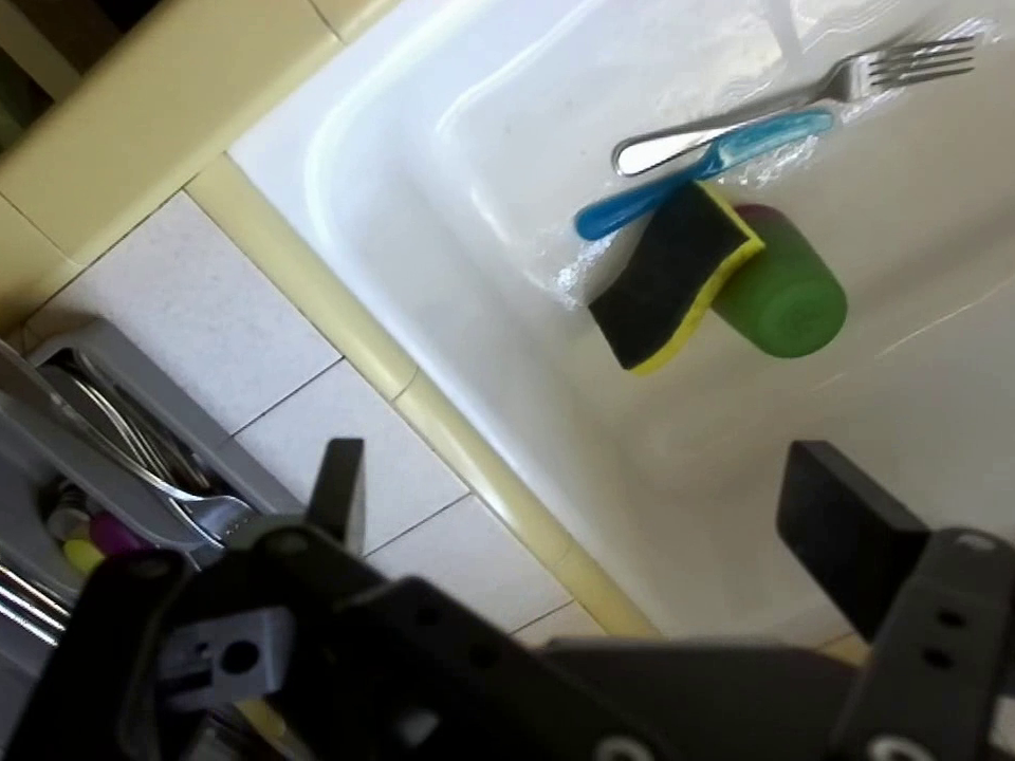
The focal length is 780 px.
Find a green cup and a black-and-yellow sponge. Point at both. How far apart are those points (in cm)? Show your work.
Green cup: pixel (788, 291), depth ≈ 45.5 cm
Black-and-yellow sponge: pixel (677, 276), depth ≈ 49.9 cm
Offset across the image ≈ 5.3 cm
Depth offset = 49.9 − 45.5 = 4.4 cm
Straight-line distance = √(offset across the image² + depth offset²) = √(5.3² + 4.4²) = 6.9 cm
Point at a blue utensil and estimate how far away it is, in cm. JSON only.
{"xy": [637, 206], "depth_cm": 52.0}
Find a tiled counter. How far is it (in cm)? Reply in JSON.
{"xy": [206, 284], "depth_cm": 36.2}
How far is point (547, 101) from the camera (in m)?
0.49
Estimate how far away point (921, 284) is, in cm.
55.7
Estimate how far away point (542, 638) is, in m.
0.49
